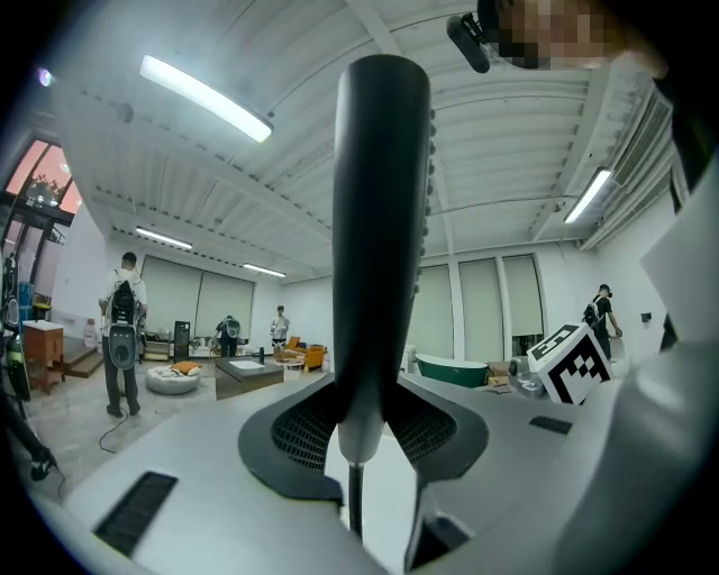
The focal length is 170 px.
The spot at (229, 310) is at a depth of 427 cm.
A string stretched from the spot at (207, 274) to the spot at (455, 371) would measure 627 cm.
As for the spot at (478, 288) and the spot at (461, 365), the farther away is the spot at (478, 288).
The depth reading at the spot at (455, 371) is 249 cm.
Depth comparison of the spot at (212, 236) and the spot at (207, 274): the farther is the spot at (207, 274).
